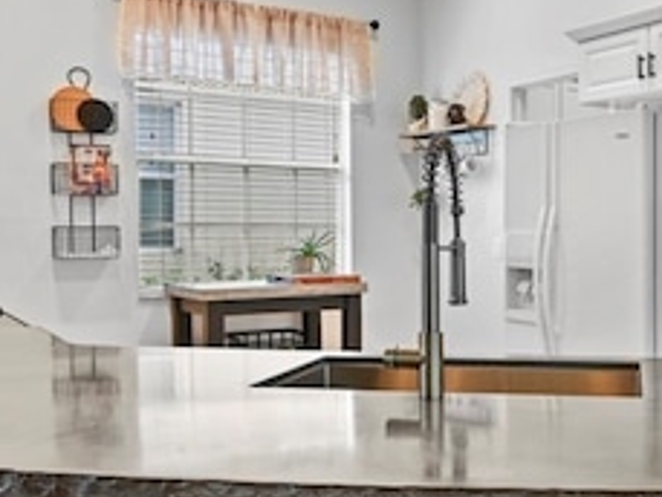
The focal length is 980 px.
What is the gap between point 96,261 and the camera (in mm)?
5087

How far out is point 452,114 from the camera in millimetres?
5312

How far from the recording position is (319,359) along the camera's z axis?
1.95 metres

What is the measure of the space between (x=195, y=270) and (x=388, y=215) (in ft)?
3.81

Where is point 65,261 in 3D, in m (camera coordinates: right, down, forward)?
(-1.23, 0.06, 5.01)

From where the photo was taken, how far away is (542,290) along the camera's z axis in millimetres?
3885

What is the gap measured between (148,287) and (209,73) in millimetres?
1140

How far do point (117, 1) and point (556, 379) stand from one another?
387 cm

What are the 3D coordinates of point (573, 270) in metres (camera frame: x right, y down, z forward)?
(0.96, 0.09, 3.76)

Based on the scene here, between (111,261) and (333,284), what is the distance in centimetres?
110

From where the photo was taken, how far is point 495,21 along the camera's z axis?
5.23 m

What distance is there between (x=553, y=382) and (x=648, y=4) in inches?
112

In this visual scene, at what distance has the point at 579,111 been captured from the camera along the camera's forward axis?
186 inches

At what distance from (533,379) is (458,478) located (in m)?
0.93

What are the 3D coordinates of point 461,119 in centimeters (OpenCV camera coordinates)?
(72, -70, 533)

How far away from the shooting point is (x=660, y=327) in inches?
134

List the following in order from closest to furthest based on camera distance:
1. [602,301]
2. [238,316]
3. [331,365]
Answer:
[331,365] < [602,301] < [238,316]

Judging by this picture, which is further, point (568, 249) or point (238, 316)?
point (238, 316)

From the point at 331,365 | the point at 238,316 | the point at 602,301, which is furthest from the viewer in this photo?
the point at 238,316

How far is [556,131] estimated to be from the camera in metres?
3.87

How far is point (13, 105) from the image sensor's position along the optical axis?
490cm

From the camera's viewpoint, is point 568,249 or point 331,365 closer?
point 331,365
